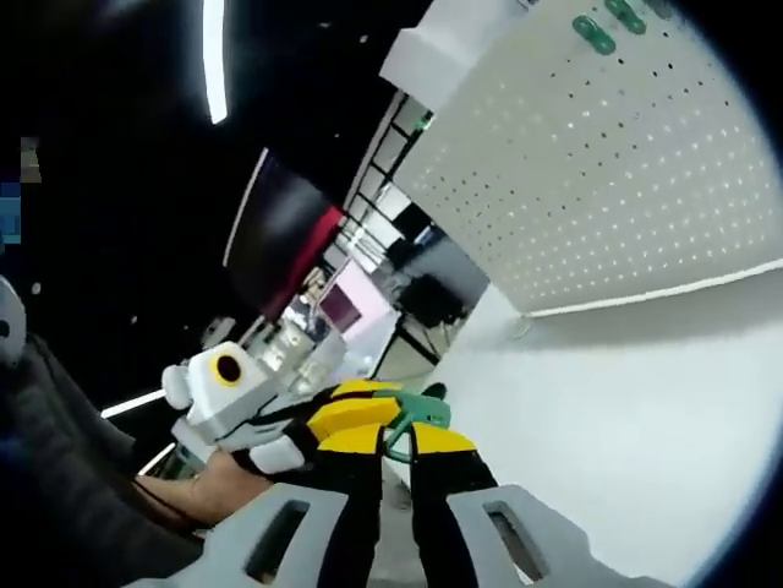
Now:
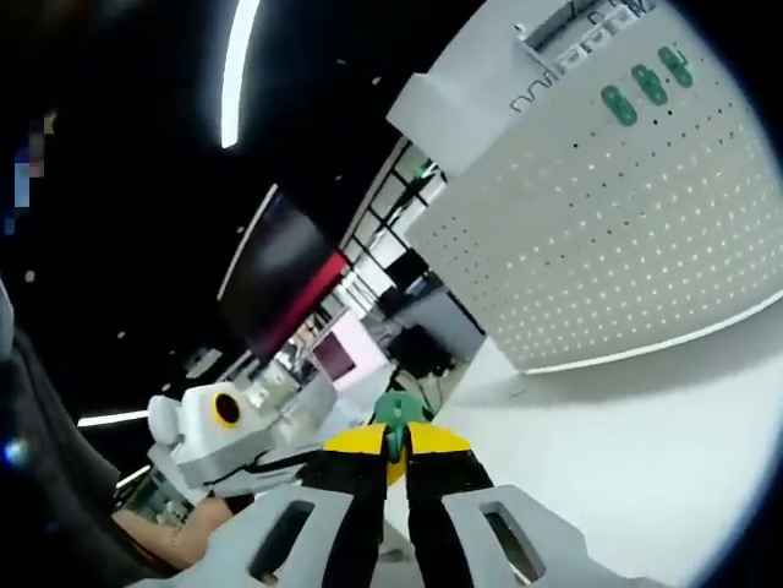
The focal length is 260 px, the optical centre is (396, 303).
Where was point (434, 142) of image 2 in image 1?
[431, 93]
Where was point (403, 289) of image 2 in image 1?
[411, 240]
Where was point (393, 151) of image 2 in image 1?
[390, 106]
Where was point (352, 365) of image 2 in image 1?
[359, 315]
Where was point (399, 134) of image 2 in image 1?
[394, 88]
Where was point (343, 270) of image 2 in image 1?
[340, 221]
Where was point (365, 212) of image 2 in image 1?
[367, 168]
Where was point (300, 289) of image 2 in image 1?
[303, 247]
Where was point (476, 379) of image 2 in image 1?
[479, 322]
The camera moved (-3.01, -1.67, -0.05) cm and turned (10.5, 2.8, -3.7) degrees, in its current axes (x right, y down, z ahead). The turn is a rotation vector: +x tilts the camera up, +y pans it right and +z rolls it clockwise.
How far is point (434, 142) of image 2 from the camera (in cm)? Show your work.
Match in image 1: (431, 93)
Lens distortion: too large to triangulate
Depth: about 243.3 cm
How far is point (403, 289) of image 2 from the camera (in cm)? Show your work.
Match in image 1: (411, 240)
Lens distortion: small
Corrected for the turn = (411, 240) rotated by (-10.5, -2.8, 3.7) degrees = (400, 290)
Parallax in x = 400 - 403 = -3 px, too small to triangulate
Depth: about 320.2 cm
